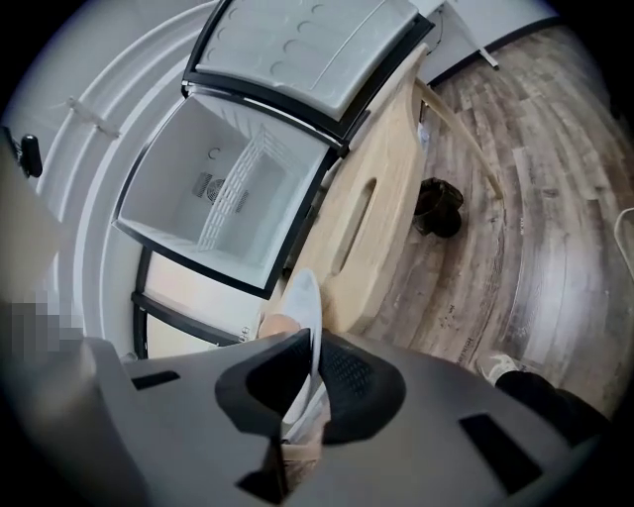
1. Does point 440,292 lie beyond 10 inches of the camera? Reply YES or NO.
YES
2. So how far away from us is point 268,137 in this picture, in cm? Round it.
34 centimeters
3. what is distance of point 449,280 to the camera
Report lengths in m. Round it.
0.59 meters
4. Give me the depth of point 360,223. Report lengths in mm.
175 millimeters
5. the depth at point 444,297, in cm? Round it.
58 centimeters
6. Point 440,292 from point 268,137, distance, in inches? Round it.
37 inches
